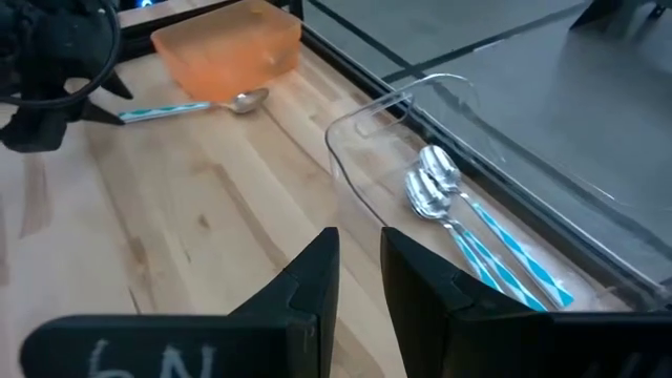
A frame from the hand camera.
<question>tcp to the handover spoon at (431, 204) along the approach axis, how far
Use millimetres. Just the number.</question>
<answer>227</answer>
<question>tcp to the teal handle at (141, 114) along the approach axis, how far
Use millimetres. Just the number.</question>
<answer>359</answer>
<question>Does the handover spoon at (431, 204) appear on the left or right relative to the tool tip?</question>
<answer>right</answer>
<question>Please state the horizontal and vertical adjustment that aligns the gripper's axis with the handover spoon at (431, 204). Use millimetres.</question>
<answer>right: 89, down: 85</answer>
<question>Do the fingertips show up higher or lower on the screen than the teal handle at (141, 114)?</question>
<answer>lower</answer>
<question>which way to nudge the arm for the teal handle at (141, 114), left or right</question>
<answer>left</answer>
